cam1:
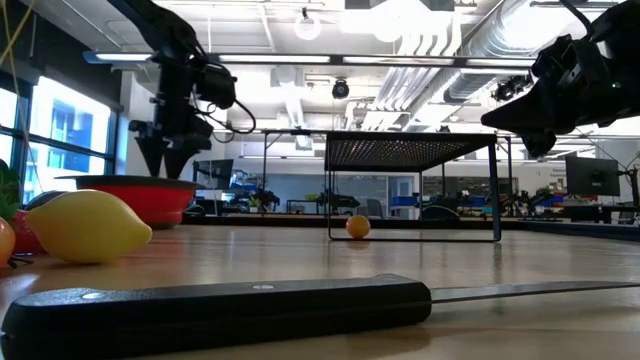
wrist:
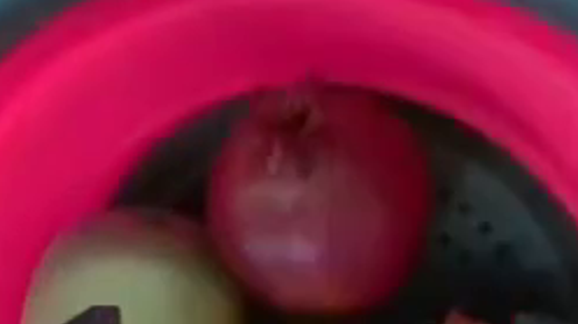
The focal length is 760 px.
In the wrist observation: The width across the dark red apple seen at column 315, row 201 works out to 0.04 m.
